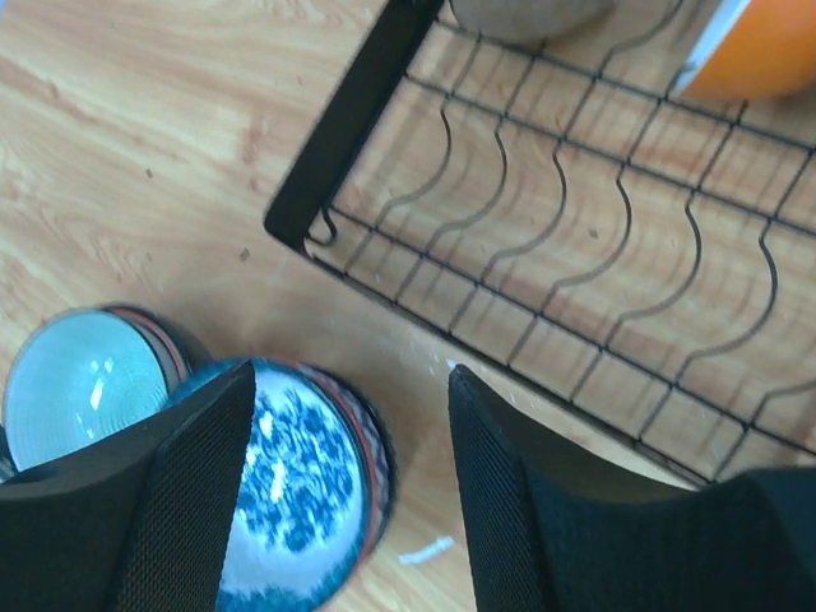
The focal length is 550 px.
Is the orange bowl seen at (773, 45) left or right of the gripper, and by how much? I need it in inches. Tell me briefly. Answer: Roughly 6.2 inches right.
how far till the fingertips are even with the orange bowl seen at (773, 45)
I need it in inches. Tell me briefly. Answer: Close to 5.0 inches.
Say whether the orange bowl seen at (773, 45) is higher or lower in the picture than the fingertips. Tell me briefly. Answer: In the picture, the orange bowl seen at (773, 45) appears higher than the fingertips.
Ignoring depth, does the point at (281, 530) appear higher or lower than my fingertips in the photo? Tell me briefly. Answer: The point at (281, 530) is lower in the photo.
